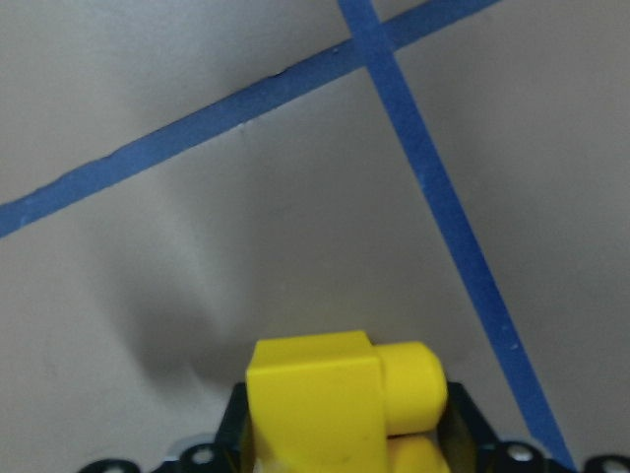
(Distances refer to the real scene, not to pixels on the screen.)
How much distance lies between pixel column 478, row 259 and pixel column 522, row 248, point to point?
Just about 0.015 metres.
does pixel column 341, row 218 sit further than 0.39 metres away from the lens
no
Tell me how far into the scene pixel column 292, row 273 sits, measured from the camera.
About 0.157 metres.
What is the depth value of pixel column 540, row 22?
The camera is 0.152 metres from pixel column 540, row 22.
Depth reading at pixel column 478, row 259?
The depth is 0.157 metres.
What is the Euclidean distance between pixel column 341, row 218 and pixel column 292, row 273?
I'd say 0.025 metres.
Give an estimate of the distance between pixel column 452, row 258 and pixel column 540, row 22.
Close to 0.084 metres.
